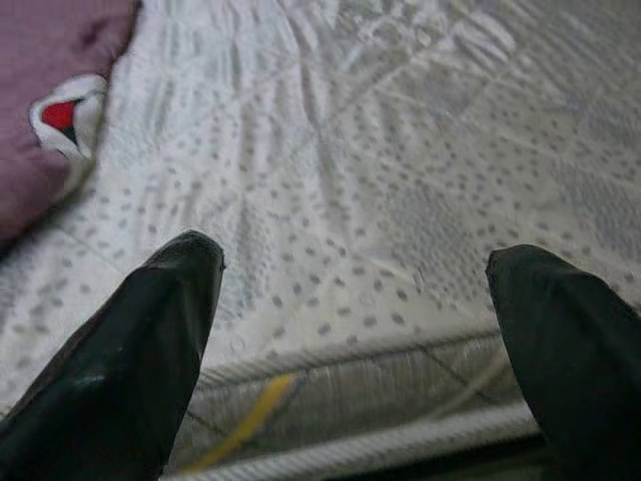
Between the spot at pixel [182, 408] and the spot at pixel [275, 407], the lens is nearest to the spot at pixel [182, 408].
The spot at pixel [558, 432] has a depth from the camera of 3 inches.
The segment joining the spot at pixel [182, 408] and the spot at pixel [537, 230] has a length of 12 inches.
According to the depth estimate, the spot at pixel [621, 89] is 18 inches from the camera.
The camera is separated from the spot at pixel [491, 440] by 11 inches.
